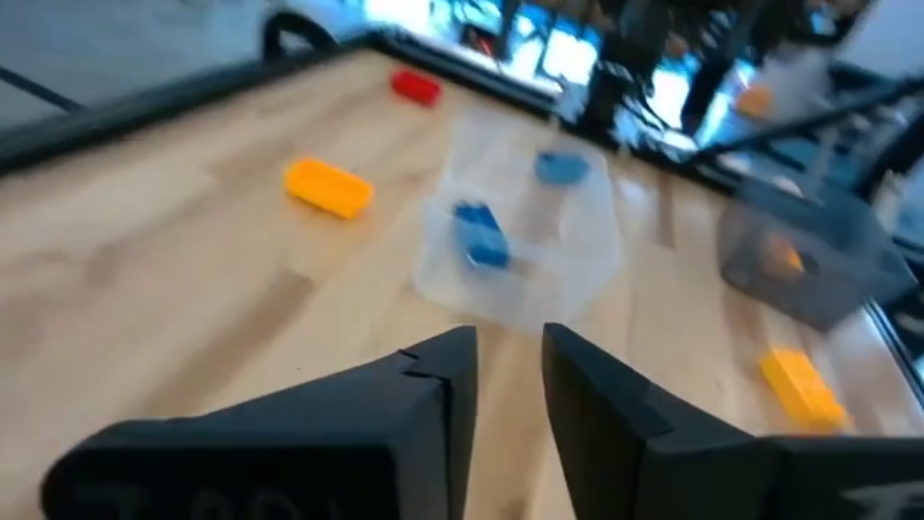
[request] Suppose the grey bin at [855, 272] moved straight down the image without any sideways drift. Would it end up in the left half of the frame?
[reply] no
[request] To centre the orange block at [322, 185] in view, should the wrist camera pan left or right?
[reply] left
